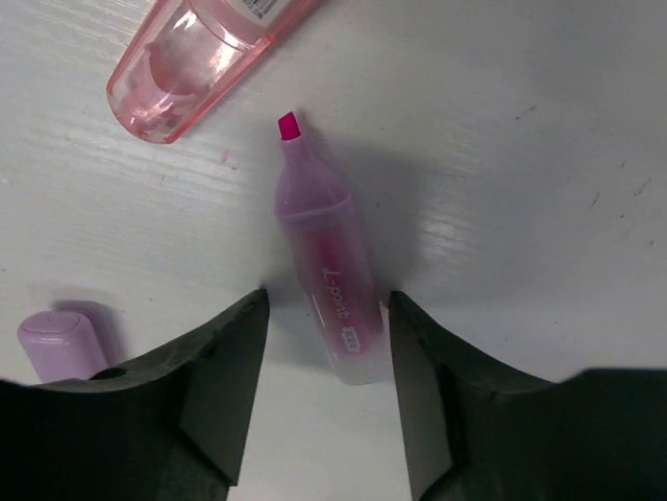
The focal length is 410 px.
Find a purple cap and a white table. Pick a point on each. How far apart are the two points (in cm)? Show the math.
Purple cap: pixel (57, 341), depth ~ 14.1 cm
White table: pixel (521, 157), depth ~ 11.7 cm
Offset across the image ~ 16.2 cm
Depth offset = 14.1 - 11.7 = 2.4 cm
Straight-line distance = sqrt(offset across the image**2 + depth offset**2) = sqrt(16.2**2 + 2.4**2) = 16.4 cm
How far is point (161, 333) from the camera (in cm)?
15.8
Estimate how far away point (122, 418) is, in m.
0.053
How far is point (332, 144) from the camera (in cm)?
11.5
